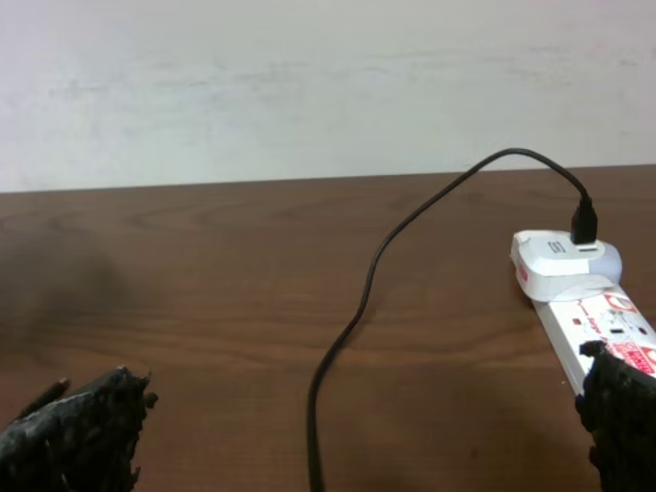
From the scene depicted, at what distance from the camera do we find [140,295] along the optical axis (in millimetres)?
428

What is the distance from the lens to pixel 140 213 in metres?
0.583

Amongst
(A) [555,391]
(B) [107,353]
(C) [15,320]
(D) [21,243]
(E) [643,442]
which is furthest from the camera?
(D) [21,243]

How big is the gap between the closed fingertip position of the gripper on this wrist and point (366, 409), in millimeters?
208

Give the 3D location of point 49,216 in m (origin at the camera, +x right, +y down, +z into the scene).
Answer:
(-0.372, -0.040, 0.609)

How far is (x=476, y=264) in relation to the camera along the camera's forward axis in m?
0.409

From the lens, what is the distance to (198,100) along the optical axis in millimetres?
585

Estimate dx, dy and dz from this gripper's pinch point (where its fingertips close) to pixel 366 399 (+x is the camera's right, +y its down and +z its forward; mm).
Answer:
(22, 68, 200)

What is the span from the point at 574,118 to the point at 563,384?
0.392 m

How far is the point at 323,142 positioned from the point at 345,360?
13.72 inches

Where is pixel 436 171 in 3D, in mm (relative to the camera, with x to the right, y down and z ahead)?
(149, -102, 598)

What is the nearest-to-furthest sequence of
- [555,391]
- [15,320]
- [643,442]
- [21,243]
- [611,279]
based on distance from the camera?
[643,442], [555,391], [611,279], [15,320], [21,243]

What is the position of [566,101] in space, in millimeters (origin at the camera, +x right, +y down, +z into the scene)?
(296, -179, 531)

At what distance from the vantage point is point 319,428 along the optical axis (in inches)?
11.07

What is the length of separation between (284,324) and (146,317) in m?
0.128

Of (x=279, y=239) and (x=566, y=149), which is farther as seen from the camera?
(x=566, y=149)

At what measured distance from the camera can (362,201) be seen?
54.8cm

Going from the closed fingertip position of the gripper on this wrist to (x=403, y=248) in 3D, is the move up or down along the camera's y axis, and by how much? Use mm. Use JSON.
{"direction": "up", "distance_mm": 32}

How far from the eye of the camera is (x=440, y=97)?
547 mm

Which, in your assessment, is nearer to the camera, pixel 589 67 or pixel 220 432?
pixel 220 432

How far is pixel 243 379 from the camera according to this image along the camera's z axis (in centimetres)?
32.4

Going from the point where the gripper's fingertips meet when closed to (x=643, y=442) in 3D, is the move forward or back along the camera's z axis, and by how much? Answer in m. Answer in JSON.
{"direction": "back", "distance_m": 0.021}

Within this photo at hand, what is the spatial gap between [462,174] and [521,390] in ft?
1.193

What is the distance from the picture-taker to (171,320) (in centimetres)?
39.2

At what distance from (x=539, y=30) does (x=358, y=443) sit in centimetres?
48.8

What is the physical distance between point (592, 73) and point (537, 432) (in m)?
0.449

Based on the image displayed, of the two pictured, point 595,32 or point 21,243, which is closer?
point 595,32
